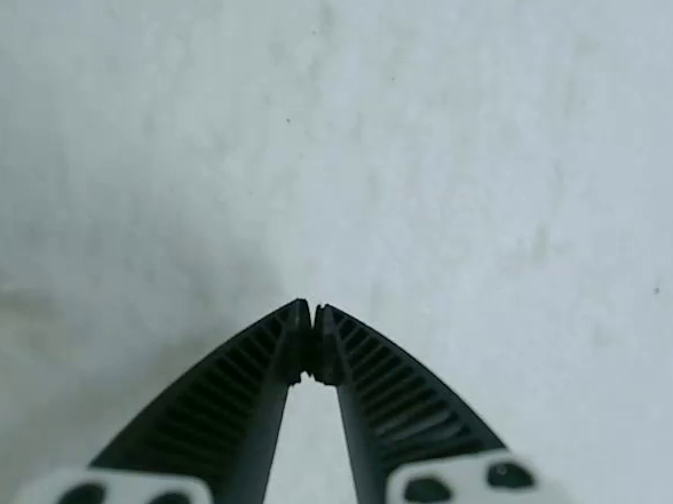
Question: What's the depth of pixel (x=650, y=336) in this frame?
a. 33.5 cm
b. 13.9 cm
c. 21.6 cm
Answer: c. 21.6 cm

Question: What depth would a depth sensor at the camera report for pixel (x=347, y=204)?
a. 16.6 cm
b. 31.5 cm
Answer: a. 16.6 cm

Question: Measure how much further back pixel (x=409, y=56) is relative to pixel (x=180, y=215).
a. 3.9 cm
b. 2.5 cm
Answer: b. 2.5 cm

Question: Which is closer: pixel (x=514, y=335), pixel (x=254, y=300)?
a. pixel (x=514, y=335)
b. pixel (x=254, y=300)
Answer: b. pixel (x=254, y=300)

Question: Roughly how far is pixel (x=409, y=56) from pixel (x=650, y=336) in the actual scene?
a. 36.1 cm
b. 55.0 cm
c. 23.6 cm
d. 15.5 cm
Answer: d. 15.5 cm

